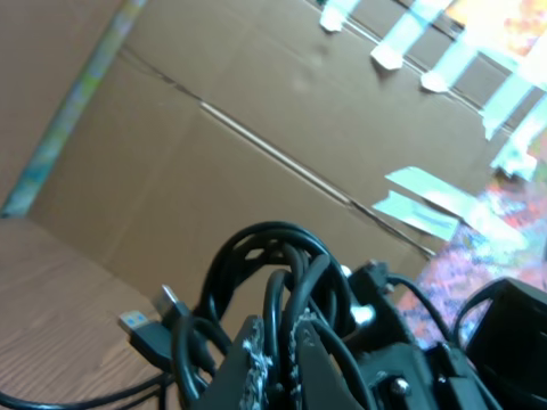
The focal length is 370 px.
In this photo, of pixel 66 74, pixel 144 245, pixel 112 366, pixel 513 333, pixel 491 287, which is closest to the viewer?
pixel 513 333

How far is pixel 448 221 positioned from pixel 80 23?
818mm

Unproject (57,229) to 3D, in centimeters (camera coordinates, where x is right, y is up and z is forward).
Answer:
(-49.1, -5.6, 85.5)

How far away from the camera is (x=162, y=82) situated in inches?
31.33

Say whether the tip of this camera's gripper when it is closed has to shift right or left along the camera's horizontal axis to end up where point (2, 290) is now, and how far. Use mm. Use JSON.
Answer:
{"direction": "left", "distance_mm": 455}

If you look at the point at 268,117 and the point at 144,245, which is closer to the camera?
the point at 268,117

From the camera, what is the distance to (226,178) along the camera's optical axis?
807mm

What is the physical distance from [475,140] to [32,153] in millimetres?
923

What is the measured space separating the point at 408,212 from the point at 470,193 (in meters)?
0.14

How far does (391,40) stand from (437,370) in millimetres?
727

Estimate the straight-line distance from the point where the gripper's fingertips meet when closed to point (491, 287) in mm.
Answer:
208

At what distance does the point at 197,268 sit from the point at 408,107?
572 millimetres

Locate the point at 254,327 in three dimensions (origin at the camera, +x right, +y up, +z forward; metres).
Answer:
(-0.004, -0.028, 0.084)

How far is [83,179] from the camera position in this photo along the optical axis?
0.84 metres

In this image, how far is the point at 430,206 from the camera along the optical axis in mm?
784

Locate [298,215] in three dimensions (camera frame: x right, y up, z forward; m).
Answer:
(0.054, -0.023, 0.805)

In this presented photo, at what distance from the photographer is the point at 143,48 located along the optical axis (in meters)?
0.79

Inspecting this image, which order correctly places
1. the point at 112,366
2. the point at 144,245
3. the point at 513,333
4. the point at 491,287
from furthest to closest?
the point at 144,245, the point at 112,366, the point at 491,287, the point at 513,333

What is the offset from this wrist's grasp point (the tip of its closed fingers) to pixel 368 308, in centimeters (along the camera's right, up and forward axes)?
(5.6, -2.9, 12.8)

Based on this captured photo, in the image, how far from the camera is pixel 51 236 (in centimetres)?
84.7

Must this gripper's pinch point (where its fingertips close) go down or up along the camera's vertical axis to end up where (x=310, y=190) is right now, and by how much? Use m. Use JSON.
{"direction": "up", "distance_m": 0.065}

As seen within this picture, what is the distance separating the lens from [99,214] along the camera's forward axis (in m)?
0.84

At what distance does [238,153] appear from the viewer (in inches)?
31.46

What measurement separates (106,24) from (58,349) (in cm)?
60.3

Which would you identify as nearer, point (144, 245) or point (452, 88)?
point (452, 88)

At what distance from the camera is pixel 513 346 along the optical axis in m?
0.21

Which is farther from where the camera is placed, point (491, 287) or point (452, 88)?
point (452, 88)
